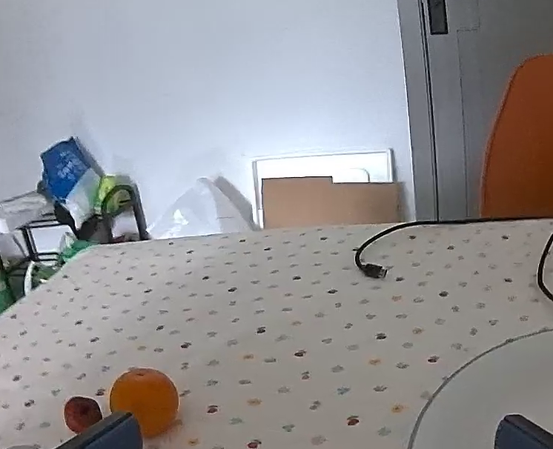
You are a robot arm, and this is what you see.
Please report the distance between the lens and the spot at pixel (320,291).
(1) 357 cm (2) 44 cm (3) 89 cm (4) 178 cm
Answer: 2
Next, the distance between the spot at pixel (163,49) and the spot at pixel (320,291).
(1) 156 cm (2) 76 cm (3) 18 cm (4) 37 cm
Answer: 1
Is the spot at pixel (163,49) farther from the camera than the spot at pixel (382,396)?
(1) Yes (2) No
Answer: 1
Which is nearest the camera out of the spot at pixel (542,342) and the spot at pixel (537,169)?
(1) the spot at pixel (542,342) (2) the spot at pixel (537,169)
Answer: 1
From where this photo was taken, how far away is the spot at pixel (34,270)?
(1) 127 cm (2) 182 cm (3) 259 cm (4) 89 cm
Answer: 2
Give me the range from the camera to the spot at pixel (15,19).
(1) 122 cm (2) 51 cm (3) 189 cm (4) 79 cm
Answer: 3
